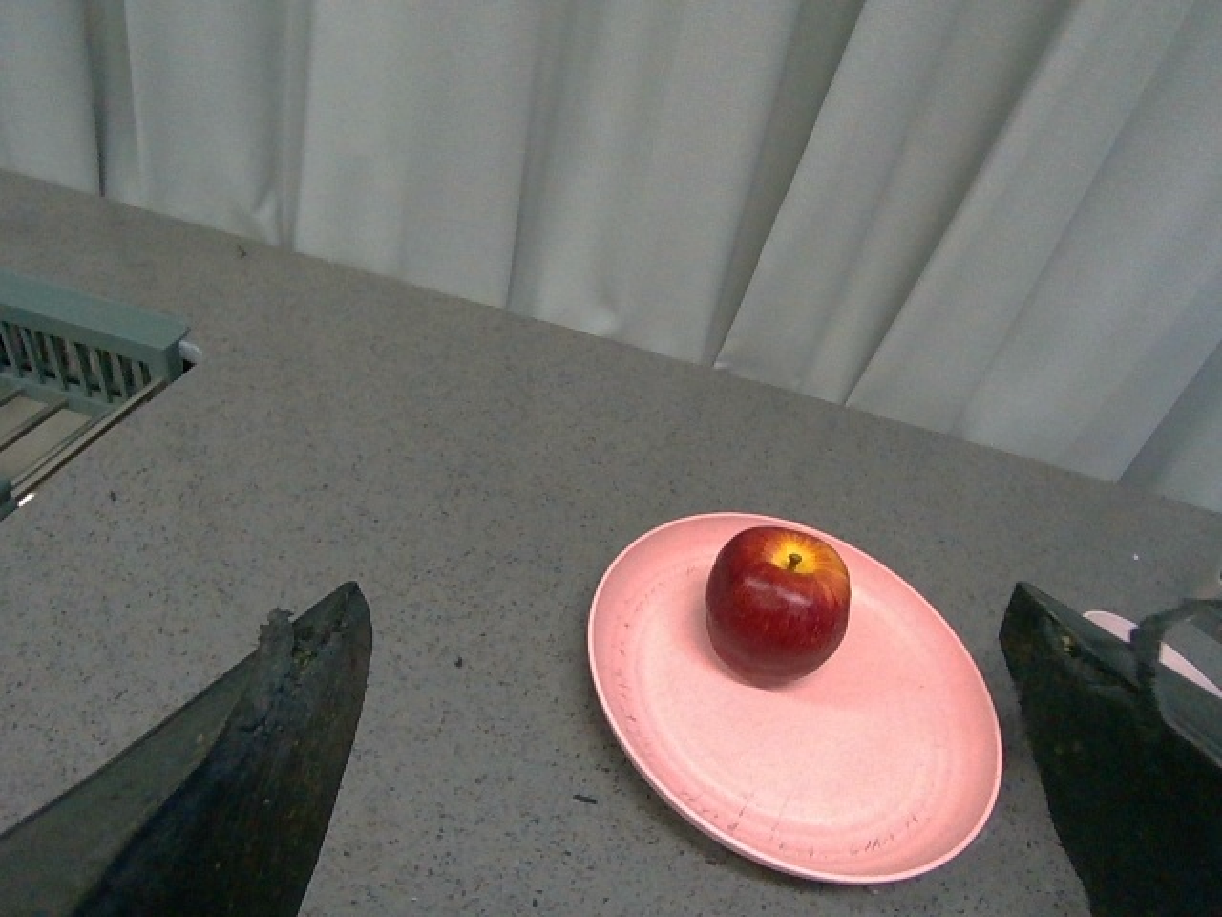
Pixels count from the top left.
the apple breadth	2.8 inches.
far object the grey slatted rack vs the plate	The grey slatted rack.
